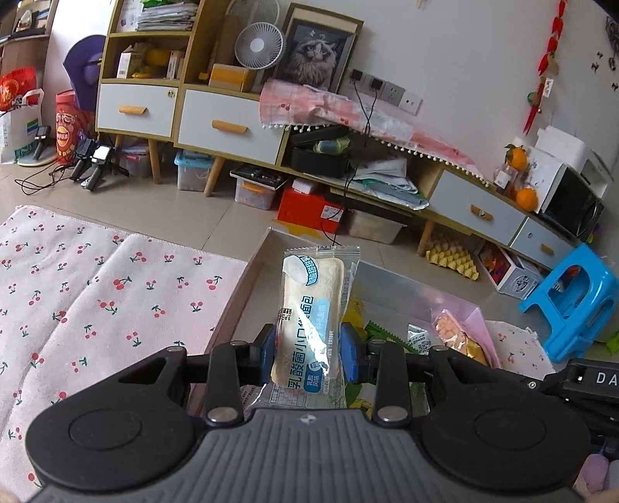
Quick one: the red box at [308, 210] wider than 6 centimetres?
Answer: yes
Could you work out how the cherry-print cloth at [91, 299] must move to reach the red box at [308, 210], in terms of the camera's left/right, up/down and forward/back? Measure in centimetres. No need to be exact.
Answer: 19 centimetres to the right, 21 centimetres up, 80 centimetres forward
